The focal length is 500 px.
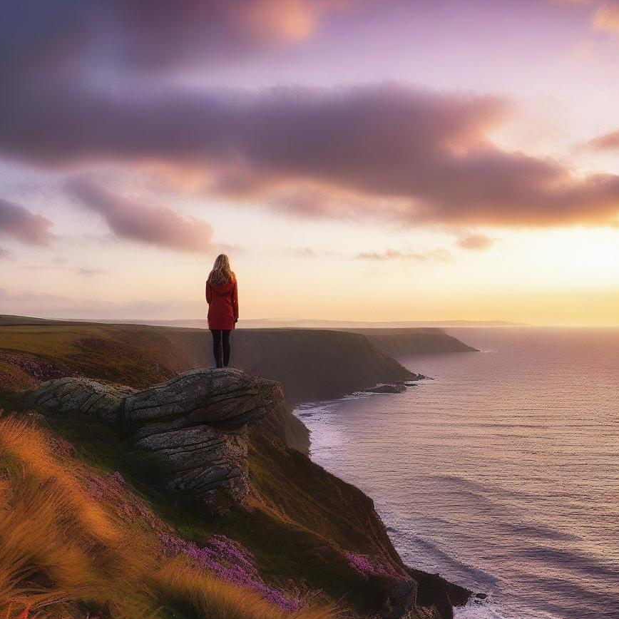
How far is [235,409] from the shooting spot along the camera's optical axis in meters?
17.1

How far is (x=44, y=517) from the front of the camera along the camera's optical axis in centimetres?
638

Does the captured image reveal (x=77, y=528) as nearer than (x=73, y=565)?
No

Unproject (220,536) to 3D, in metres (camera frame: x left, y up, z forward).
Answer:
(2.68, -6.85, 14.83)

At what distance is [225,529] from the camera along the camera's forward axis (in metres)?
15.8

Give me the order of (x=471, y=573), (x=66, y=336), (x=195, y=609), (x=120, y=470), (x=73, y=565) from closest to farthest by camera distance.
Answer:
(x=73, y=565) → (x=195, y=609) → (x=120, y=470) → (x=471, y=573) → (x=66, y=336)

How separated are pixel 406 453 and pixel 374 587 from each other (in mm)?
60919

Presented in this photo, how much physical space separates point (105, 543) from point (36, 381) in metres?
18.0

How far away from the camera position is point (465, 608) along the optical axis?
32991 millimetres

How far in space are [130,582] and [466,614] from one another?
3242cm

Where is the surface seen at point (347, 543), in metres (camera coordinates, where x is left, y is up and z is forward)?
(-1.91, -11.82, 25.05)

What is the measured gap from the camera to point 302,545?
16716 millimetres

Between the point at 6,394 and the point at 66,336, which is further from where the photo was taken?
the point at 66,336

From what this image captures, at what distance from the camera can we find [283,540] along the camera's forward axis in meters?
16.8

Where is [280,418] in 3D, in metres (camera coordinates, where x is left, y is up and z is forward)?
(4.23, -16.00, 72.57)

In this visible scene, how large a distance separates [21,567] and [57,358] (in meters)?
27.7

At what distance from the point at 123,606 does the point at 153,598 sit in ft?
2.79

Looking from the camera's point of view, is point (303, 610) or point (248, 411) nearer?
point (303, 610)

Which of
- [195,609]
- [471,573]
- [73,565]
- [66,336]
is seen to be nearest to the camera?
[73,565]

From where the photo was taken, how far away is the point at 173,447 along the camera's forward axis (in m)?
16.1

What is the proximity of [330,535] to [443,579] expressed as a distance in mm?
15836

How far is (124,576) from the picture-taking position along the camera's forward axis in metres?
7.08

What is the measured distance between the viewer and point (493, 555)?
40893mm
